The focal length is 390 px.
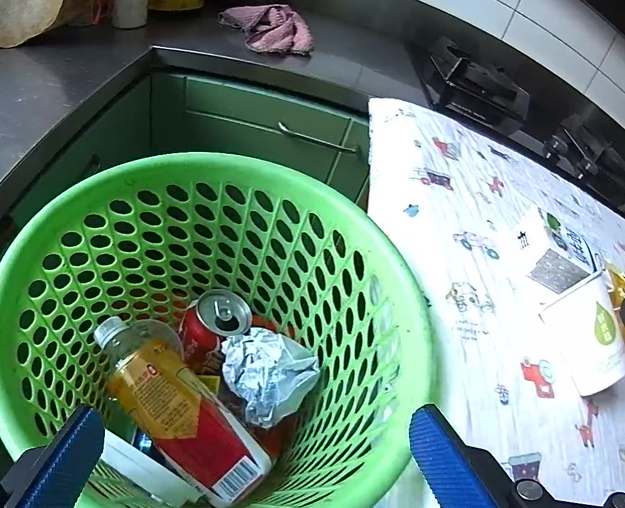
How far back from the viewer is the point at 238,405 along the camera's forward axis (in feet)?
1.06

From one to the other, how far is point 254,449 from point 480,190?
1.144 ft

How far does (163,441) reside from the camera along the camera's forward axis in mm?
245

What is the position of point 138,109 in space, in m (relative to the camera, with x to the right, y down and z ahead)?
(-0.255, -0.228, 0.521)

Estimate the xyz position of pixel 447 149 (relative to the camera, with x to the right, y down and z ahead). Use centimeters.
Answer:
(16.7, -13.0, 44.4)

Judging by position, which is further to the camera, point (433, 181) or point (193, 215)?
point (433, 181)

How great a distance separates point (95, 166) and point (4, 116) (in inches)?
5.81

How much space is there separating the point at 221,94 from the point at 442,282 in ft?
1.45

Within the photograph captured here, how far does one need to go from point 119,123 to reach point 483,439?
1.799 ft

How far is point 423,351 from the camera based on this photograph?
0.22 meters

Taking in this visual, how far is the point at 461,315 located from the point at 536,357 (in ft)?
0.26

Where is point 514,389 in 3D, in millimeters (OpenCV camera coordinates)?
(148, 90, 239)

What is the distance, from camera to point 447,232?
32.9 centimetres

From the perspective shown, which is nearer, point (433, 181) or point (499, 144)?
point (433, 181)

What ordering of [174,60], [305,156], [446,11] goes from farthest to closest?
[446,11] > [305,156] > [174,60]

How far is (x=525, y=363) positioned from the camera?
0.26m

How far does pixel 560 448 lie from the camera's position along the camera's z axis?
217 millimetres

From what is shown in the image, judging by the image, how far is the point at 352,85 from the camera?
0.54 metres

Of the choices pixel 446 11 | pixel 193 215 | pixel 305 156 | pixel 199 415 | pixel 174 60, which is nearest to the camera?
pixel 199 415

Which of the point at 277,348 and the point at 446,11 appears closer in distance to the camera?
the point at 277,348

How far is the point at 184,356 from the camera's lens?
1.095ft

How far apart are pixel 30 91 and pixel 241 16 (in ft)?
1.29

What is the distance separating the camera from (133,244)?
0.980ft
